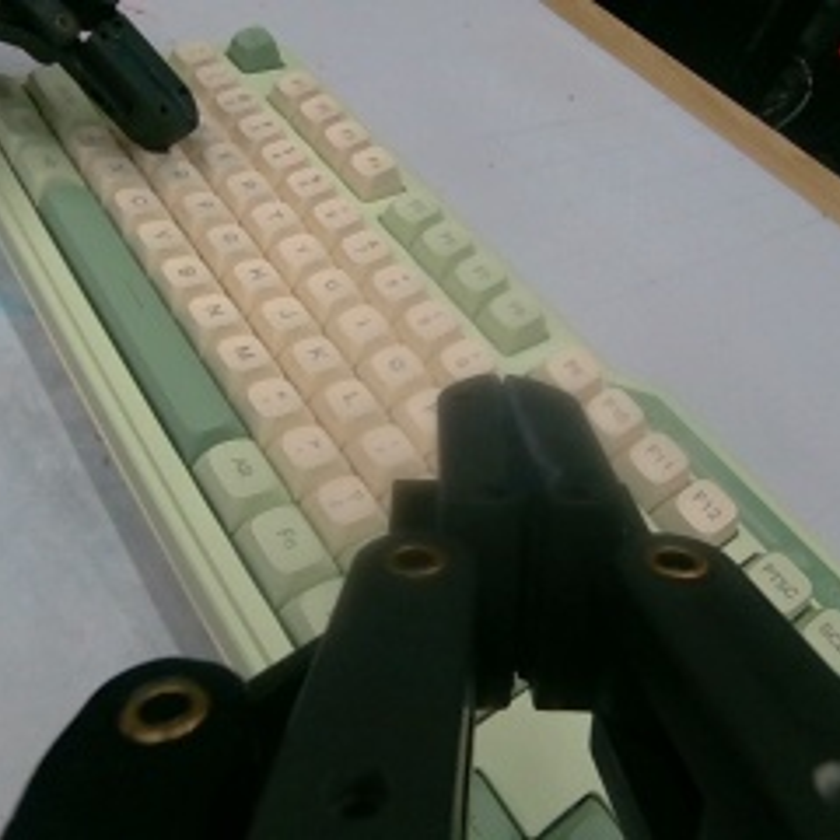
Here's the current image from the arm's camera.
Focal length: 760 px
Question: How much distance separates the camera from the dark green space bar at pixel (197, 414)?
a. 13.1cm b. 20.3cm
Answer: b. 20.3cm

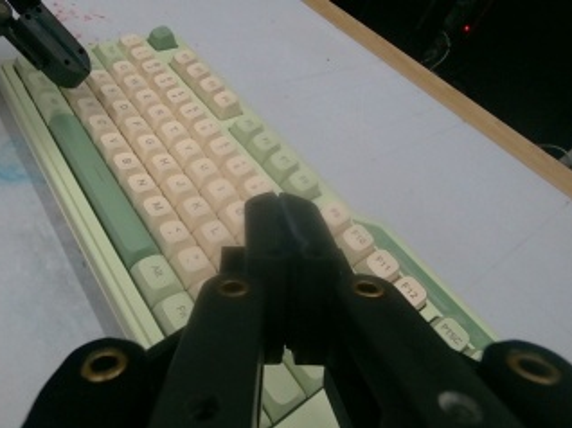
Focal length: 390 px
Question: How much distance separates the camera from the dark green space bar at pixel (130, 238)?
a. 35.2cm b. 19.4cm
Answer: b. 19.4cm

